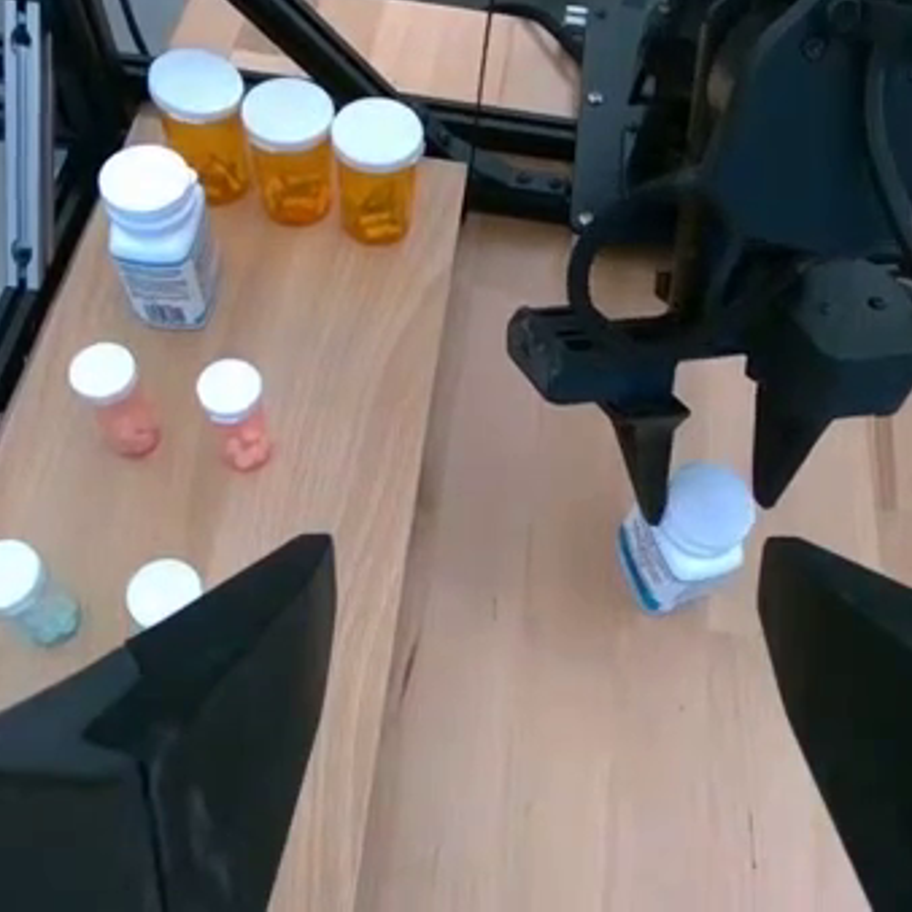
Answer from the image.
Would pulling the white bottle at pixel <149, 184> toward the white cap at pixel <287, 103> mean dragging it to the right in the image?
yes

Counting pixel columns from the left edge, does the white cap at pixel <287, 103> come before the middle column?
yes

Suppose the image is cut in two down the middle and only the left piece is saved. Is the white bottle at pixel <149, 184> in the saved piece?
yes

